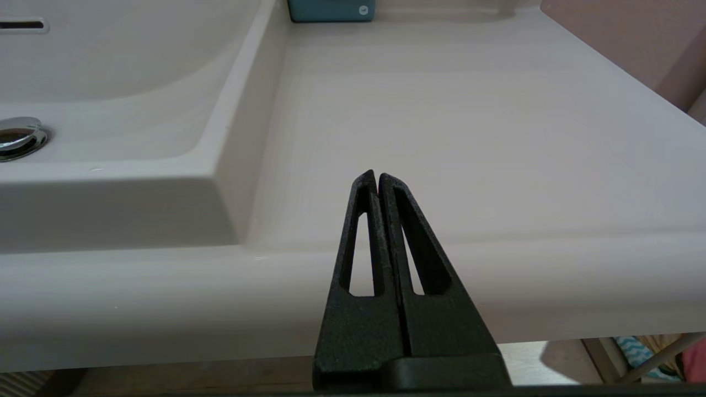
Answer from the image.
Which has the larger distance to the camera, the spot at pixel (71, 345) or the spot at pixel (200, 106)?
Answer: The spot at pixel (200, 106).
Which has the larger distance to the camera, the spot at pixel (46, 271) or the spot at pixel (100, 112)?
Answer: The spot at pixel (100, 112).
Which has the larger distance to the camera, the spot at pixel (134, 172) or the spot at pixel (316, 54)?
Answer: The spot at pixel (316, 54).
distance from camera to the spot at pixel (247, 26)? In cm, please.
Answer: 40.6 centimeters.
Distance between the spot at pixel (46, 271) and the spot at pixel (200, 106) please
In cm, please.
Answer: 24.1 centimeters.
